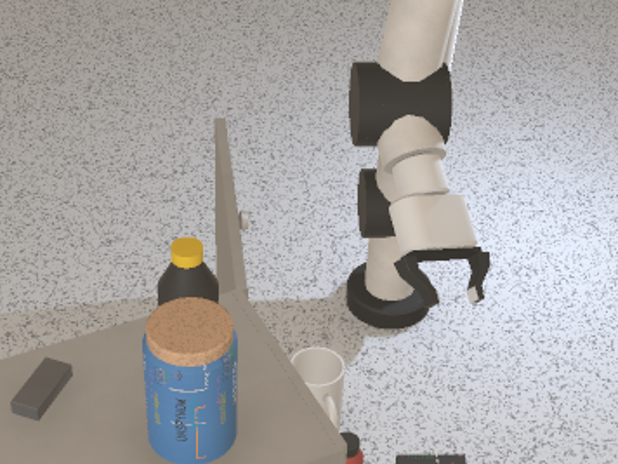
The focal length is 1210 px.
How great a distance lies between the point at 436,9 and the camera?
4.243 feet

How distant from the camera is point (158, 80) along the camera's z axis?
220.2cm

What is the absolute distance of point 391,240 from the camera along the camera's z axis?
1.64m

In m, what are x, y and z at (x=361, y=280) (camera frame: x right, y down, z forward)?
(0.076, 0.070, 1.741)

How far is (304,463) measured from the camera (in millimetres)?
1136

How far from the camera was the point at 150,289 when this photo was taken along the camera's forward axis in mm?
1762

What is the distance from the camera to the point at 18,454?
44.61 inches

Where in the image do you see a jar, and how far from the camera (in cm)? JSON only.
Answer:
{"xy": [191, 381], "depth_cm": 105.4}

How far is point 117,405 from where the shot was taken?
118.4 cm

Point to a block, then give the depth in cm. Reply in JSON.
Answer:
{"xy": [42, 388], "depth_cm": 117.6}

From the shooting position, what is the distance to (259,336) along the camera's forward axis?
4.158ft
